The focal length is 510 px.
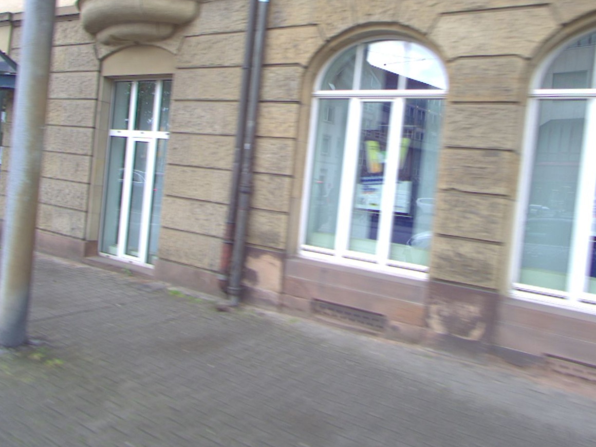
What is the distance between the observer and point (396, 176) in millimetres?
4986

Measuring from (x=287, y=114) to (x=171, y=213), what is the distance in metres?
2.00

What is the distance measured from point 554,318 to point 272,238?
9.22ft

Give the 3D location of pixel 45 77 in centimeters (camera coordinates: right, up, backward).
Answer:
(-187, 104, -375)

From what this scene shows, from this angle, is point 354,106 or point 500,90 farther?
point 354,106

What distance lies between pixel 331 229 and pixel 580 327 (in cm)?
272

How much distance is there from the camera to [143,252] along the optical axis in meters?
6.97

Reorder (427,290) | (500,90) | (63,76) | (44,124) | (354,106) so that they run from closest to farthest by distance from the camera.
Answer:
(44,124)
(500,90)
(427,290)
(354,106)
(63,76)

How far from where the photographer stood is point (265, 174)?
559 cm

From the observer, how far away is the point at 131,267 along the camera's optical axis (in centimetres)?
692

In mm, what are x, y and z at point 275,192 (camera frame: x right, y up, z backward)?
(-246, 326, -5457)

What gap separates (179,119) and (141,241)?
1.78m

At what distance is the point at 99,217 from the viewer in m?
7.38

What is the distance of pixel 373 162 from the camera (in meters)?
5.49

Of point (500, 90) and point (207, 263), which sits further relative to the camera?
point (207, 263)

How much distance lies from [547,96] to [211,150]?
3.59 metres

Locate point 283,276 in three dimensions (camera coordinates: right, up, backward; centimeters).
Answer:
(-15, -54, -545)

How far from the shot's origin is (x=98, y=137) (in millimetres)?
7209

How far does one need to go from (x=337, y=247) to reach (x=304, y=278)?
45 cm

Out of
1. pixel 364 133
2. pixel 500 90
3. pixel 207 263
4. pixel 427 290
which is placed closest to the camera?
pixel 500 90

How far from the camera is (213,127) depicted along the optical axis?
5.95 metres

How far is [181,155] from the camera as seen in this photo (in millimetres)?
6227

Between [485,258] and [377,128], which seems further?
[377,128]
